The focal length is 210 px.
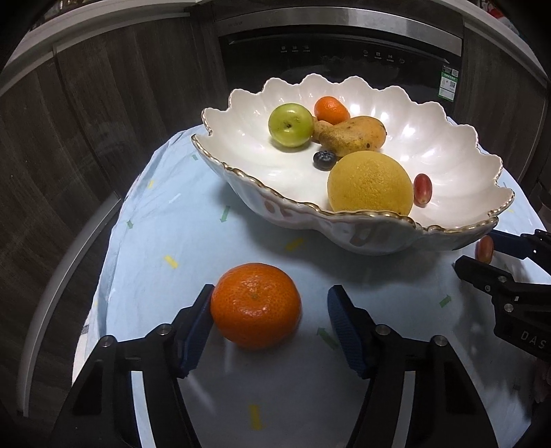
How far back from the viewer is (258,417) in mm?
80

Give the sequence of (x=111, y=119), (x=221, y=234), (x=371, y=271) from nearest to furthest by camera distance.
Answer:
(x=371, y=271) → (x=221, y=234) → (x=111, y=119)

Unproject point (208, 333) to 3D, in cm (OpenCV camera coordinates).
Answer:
(-3.2, 4.8, 9.2)

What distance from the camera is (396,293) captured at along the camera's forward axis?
116 millimetres

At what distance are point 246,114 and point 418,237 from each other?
203mm

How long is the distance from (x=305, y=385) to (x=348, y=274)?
74 mm

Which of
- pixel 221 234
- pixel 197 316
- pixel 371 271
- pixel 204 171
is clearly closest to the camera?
pixel 197 316

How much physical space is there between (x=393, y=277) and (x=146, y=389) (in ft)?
0.474

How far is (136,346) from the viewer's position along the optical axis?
0.060 m

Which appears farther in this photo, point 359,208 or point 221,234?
point 221,234

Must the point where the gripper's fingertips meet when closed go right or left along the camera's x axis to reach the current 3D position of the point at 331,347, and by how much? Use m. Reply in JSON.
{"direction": "right", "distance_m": 0.033}

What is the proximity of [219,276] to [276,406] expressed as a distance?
89 mm

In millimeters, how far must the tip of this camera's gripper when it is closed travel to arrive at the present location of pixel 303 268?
24

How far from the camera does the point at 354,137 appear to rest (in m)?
0.171

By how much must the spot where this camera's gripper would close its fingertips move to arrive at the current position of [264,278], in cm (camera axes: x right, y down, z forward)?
(-0.4, -1.4, -3.3)

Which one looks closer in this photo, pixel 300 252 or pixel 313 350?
pixel 313 350

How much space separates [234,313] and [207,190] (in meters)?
0.136

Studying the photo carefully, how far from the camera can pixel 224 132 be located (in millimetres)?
171

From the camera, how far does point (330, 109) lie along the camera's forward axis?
206mm

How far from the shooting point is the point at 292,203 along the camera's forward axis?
0.088 meters

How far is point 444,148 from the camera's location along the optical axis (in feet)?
0.554

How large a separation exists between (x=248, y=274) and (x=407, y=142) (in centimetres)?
25.0

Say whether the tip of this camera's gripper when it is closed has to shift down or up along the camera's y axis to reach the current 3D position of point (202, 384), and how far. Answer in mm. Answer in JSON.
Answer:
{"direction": "down", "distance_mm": 49}

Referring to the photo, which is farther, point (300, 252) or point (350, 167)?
point (300, 252)

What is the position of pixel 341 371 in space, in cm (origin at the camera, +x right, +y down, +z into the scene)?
(3.7, 7.4, 9.3)

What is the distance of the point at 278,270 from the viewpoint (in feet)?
0.347

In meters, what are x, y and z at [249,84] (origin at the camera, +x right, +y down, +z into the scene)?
(-0.061, -0.397, 0.455)
